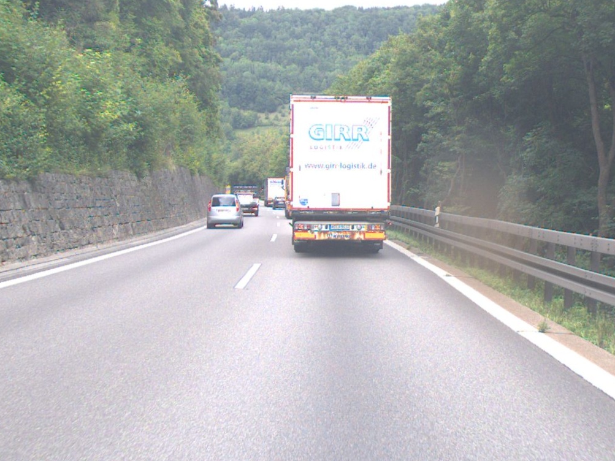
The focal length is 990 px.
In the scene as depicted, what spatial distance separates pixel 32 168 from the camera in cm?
2331

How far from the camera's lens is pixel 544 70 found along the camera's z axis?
125 ft

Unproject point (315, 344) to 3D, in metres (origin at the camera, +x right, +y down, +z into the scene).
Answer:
(0.09, 1.15, 10.58)

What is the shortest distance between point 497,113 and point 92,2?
24930 millimetres

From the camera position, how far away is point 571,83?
38.4 meters

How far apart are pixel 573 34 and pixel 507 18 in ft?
7.09

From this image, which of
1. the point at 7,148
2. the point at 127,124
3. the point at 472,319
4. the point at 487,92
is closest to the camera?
the point at 472,319

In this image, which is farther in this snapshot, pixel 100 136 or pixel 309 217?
pixel 100 136

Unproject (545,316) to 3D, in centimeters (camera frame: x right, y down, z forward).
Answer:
(333, 115, 1376)

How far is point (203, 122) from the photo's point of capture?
59705mm

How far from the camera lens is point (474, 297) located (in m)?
16.0

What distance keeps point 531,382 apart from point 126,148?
3019 cm

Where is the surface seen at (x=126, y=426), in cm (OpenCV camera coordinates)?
(-120, 124, 671)

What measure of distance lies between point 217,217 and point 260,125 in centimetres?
2312

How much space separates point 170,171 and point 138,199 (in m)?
12.9

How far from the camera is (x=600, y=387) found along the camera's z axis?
27.1 ft

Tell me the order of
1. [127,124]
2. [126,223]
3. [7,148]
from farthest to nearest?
[127,124] → [126,223] → [7,148]

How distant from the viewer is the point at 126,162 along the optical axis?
36954 millimetres

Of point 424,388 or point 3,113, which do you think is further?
point 3,113

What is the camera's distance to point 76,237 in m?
27.0

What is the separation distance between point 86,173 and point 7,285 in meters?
13.8

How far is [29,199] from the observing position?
23393mm

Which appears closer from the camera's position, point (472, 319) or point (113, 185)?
point (472, 319)
